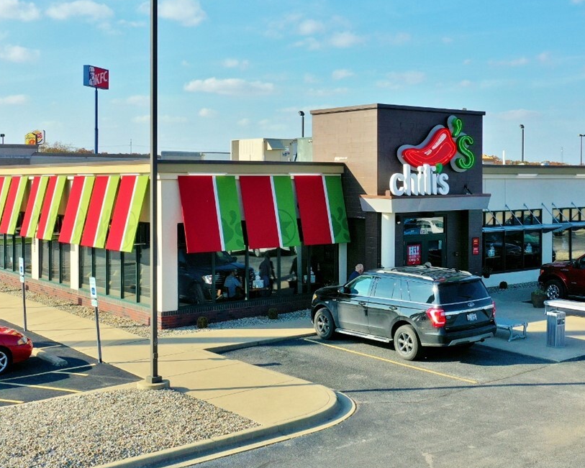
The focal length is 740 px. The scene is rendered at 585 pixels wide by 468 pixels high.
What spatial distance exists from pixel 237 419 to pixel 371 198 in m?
11.1

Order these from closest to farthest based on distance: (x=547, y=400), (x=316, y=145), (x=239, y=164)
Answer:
1. (x=547, y=400)
2. (x=239, y=164)
3. (x=316, y=145)

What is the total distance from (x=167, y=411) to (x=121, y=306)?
930 cm

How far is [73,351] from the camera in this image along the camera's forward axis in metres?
16.6

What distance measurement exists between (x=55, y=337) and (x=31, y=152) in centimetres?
4941

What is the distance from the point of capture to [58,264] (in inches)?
972

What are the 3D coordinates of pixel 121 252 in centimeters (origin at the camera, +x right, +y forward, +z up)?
(-482, 2093, -53)

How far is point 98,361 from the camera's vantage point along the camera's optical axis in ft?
50.5

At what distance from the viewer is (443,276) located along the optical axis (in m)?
15.8

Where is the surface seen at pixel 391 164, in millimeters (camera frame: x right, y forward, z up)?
(2945, 21852, 2049)

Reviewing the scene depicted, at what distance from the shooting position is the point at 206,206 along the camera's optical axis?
1915 cm

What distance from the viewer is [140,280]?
2014 centimetres

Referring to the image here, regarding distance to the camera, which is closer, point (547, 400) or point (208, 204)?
point (547, 400)

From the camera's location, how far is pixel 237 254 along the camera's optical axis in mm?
20172

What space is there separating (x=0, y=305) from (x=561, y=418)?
17.5 metres

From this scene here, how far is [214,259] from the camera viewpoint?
64.2 feet

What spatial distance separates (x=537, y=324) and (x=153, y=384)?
11084 mm

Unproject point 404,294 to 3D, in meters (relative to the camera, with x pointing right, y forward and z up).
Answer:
(2.44, 15.98, -1.31)

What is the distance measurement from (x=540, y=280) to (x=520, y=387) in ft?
35.4

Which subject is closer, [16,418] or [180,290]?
[16,418]

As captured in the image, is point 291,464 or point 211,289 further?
point 211,289

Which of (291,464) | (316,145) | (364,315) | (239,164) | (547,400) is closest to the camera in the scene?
(291,464)

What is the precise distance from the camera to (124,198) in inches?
780
